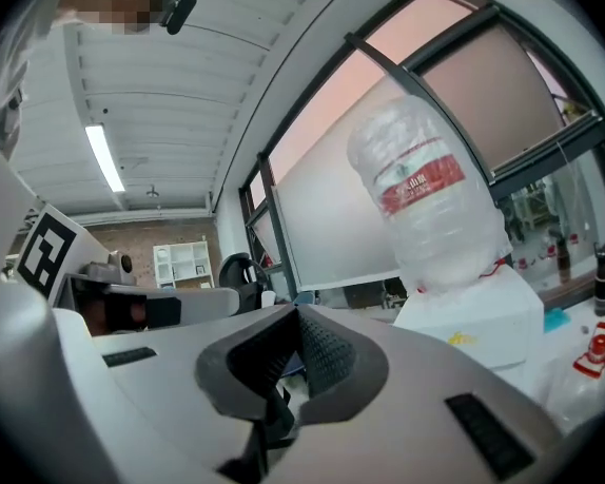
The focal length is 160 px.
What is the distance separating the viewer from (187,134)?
1.443 m

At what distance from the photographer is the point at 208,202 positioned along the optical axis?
9.691 feet

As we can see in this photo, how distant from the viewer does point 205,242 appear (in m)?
2.871

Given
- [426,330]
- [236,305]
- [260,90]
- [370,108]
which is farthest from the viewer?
[260,90]

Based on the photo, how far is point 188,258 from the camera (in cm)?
258.1

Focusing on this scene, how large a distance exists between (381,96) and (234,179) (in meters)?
2.396

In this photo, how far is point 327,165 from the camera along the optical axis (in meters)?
1.219

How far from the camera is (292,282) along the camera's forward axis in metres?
1.720

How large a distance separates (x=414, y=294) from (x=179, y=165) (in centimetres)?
289.2

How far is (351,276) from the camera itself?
3.990ft

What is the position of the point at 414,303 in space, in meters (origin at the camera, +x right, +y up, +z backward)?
(0.273, -0.153, -0.333)

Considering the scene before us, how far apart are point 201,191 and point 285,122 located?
7.207 feet

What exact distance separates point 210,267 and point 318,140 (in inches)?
111.45

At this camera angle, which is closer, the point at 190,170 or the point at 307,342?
the point at 307,342

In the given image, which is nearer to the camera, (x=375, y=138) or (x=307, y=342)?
(x=307, y=342)

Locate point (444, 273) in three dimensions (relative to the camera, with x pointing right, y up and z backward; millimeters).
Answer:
(285, -69, -258)

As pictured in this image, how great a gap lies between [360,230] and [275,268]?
1.242 m

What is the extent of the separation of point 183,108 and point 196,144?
601 mm

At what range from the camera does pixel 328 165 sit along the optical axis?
1209 mm

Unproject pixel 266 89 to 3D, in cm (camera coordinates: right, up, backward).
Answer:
(-34.7, 144.6, -110.6)

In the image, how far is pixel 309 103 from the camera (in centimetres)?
123.7

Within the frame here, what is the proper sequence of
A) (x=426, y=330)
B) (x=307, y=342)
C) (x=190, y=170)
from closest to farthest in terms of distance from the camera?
(x=307, y=342) → (x=426, y=330) → (x=190, y=170)

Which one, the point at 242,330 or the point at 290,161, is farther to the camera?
the point at 290,161
